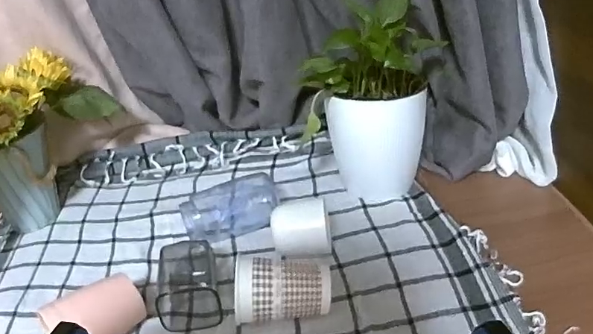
**Question:** Which direction, right or left, would the small white cup near (299, 221) need to go to end up on the other side of the pink-beige cup near (108, 306) as seen by the camera?
[a] left
[b] right
**Answer:** [a] left

**Question:** To avoid crossing, the arm entering from the image's left edge should take which object, the pink-beige cup near (108, 306) or the small white cup near (299, 221)?
[a] the pink-beige cup
[b] the small white cup
**Answer:** [a] the pink-beige cup

